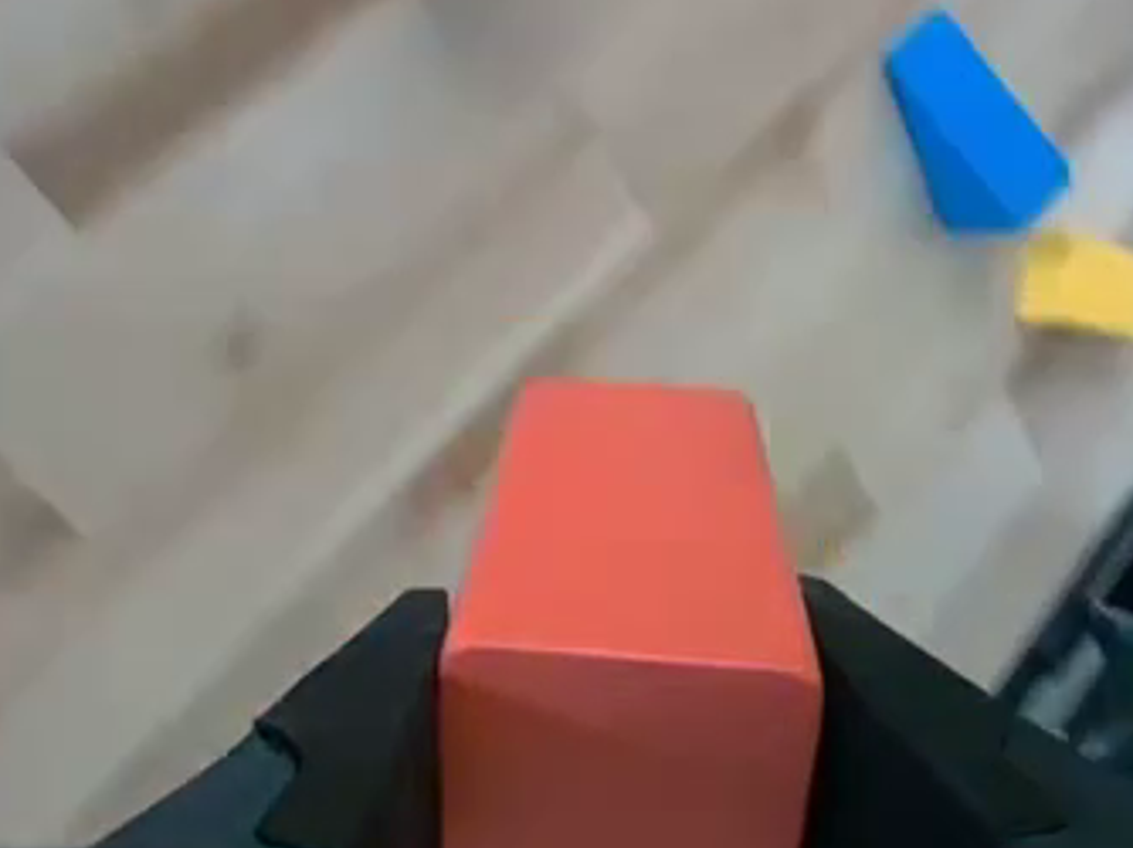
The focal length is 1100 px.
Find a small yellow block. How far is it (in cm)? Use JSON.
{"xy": [1090, 279], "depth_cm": 36.8}
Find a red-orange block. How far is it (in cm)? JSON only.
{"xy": [629, 680], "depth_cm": 8.3}
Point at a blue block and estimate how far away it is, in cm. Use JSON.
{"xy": [992, 161], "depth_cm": 32.3}
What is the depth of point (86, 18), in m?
0.210
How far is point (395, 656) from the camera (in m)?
0.087
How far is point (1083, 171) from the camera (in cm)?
38.0
